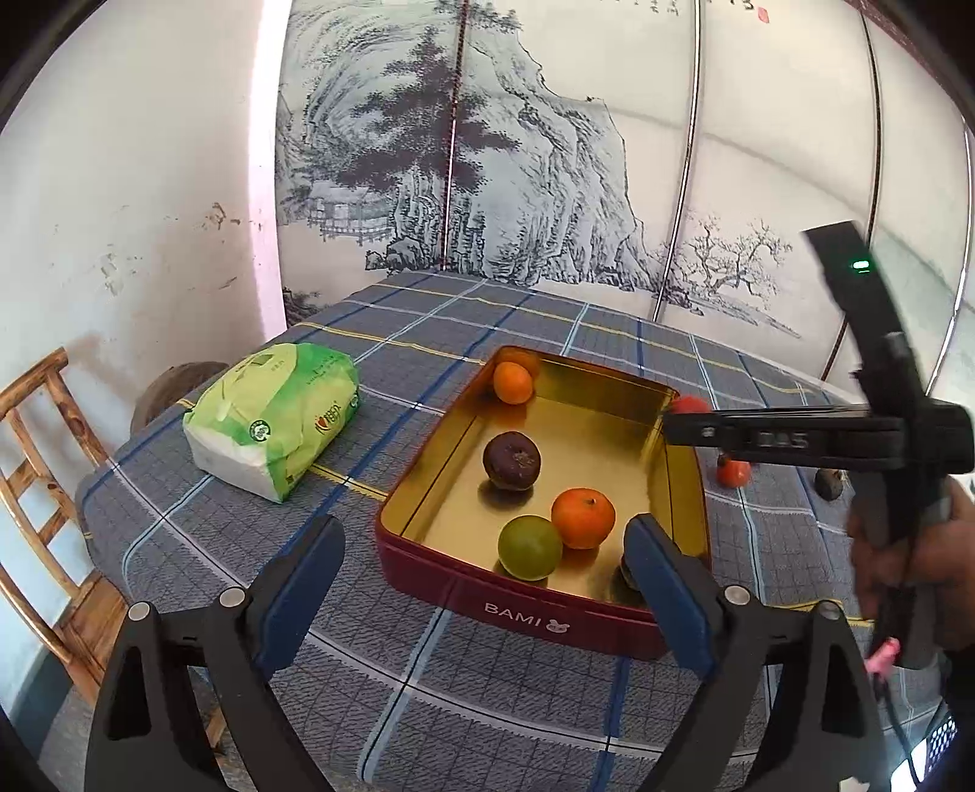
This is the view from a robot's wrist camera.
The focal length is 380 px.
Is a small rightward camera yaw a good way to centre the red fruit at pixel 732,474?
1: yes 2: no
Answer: 1
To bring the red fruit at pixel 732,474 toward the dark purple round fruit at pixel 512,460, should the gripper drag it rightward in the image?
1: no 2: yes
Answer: 1
